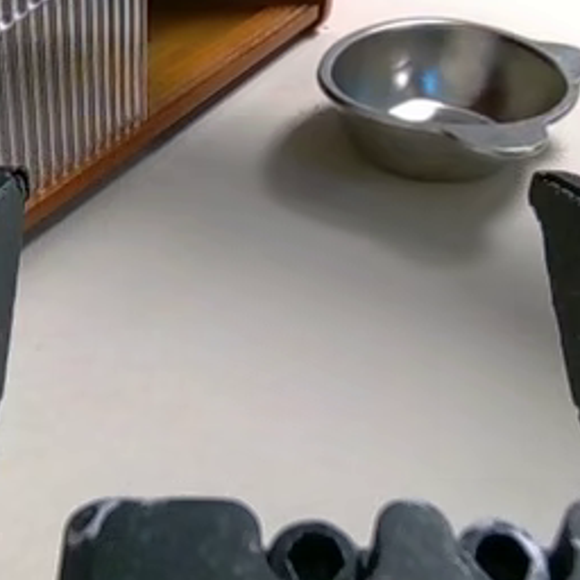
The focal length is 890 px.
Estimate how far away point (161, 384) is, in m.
0.286
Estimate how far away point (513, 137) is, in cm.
38.8
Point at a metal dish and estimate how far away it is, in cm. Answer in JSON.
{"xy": [447, 100], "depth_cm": 48.6}
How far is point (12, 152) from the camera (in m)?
0.342
